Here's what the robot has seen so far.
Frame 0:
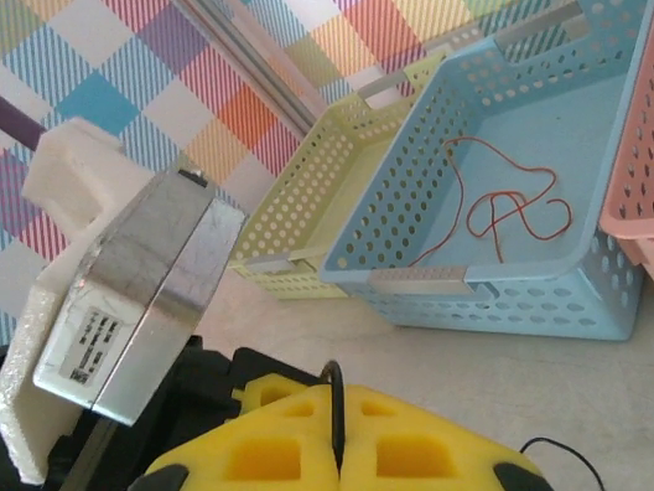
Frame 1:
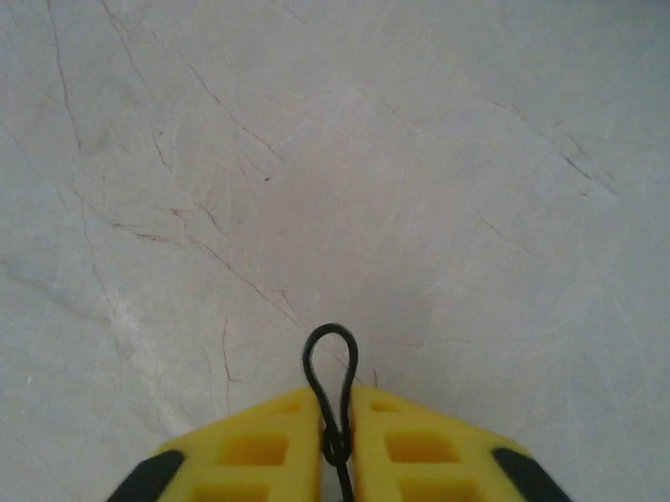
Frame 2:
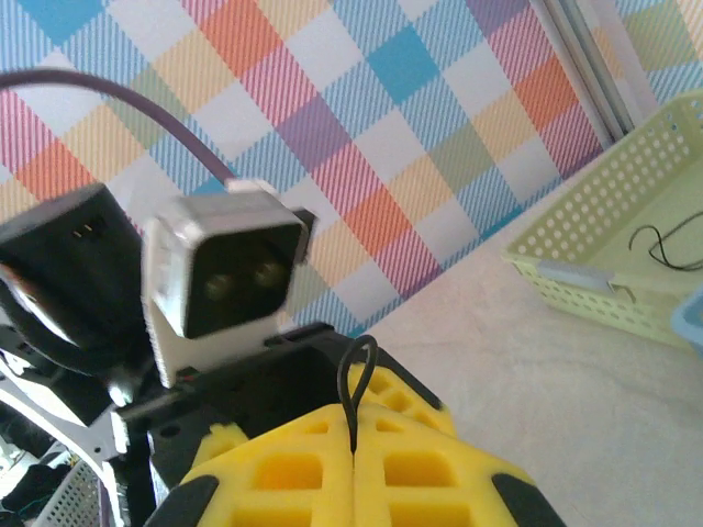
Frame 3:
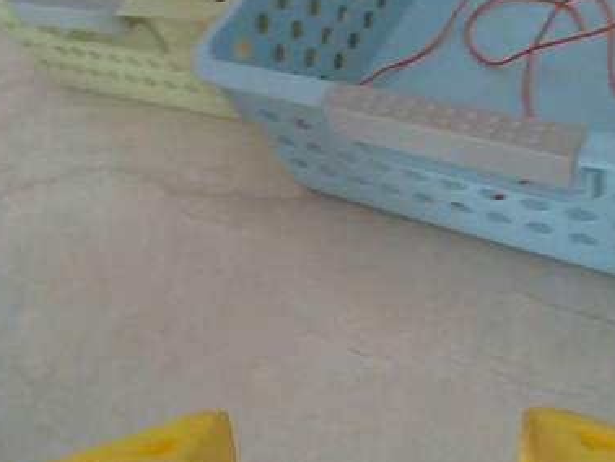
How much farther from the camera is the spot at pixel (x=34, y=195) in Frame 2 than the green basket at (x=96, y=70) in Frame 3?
28.0 cm

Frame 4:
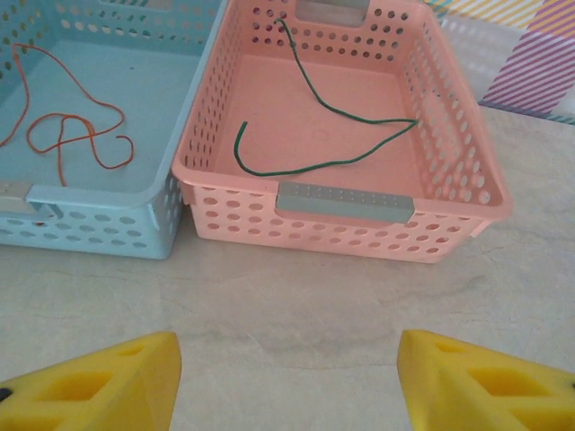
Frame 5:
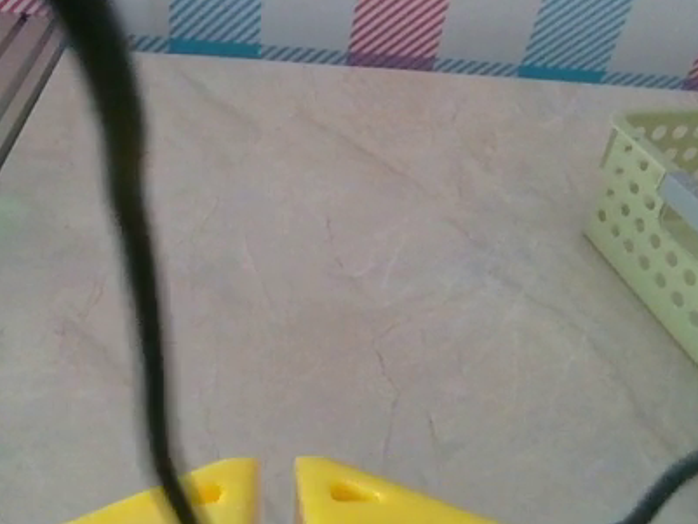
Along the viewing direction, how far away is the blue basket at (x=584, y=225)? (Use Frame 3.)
around 19.5 cm

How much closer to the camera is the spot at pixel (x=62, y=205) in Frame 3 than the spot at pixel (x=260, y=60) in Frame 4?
7.3 cm

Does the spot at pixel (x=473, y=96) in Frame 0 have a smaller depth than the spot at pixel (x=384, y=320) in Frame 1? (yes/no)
no

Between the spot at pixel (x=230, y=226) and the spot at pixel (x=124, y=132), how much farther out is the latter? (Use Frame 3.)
around 6.6 cm

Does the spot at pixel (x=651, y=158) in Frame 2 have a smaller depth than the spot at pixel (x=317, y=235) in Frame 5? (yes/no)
no

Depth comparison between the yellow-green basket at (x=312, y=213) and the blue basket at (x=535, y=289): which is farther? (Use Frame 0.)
the yellow-green basket

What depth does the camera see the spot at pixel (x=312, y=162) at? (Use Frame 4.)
around 32.8 cm

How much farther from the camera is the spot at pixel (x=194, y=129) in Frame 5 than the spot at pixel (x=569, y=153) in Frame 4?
10.2 cm

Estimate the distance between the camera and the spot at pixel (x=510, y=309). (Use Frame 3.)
around 22.6 cm

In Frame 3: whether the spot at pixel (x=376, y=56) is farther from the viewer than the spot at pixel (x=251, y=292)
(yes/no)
yes

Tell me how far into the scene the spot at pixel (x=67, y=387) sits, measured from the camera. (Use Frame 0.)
around 10.9 cm

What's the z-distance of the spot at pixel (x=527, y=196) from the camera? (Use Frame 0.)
around 40.2 cm

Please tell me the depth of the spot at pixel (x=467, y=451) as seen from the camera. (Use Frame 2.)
around 6.9 cm

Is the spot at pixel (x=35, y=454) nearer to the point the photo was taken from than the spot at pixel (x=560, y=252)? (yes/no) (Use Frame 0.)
yes

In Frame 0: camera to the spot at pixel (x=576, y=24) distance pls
around 40.6 cm

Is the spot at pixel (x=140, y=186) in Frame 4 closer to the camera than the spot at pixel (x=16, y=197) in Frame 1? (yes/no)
no

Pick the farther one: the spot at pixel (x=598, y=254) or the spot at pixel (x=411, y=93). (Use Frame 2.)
the spot at pixel (x=411, y=93)

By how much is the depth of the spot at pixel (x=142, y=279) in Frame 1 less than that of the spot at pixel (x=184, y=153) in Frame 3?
21.9 cm

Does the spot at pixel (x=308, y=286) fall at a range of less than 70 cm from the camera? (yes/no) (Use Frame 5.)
yes

